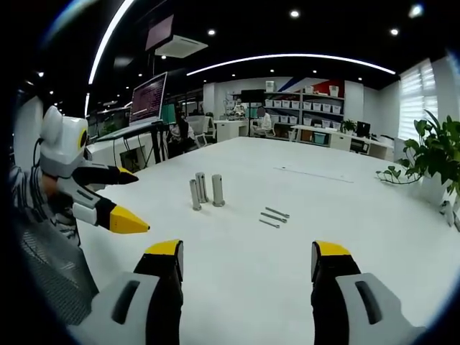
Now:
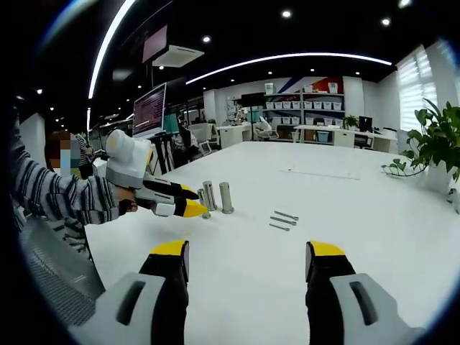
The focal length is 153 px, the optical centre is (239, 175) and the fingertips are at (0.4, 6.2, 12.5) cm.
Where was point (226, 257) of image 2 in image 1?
[215, 250]
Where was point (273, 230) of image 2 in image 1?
[263, 226]
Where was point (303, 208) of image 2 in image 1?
[295, 206]
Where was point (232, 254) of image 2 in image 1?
[221, 247]
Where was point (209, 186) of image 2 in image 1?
[201, 178]
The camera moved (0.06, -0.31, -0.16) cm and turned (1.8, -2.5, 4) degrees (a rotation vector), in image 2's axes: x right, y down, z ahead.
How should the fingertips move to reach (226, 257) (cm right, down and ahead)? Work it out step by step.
In image 1: (215, 250)
Lens distortion: too large to triangulate
Depth by eye ≈ 20.2 cm
Right of the camera ≈ -2.0 cm
Down from the camera ≈ 12.1 cm
Offset = (right, down, depth) - fingertips = (-2.0, 12.1, 20.2) - (0.4, 6.2, 12.5) = (-2.4, 5.9, 7.7) cm
Between the fingers? no
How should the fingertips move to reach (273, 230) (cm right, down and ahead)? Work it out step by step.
In image 1: (263, 226)
Lens distortion: small
With the camera's turn undone = (263, 226) rotated by (-1.8, 2.5, -4) degrees = (274, 230)
Disparity in x = 274 - 273 = 1 px, too small to triangulate
Depth by eye ≈ 25.0 cm
Right of the camera ≈ 5.9 cm
Down from the camera ≈ 9.6 cm
Offset = (right, down, depth) - fingertips = (5.9, 9.6, 25.0) - (0.4, 6.2, 12.5) = (5.5, 3.4, 12.5) cm
Between the fingers? no
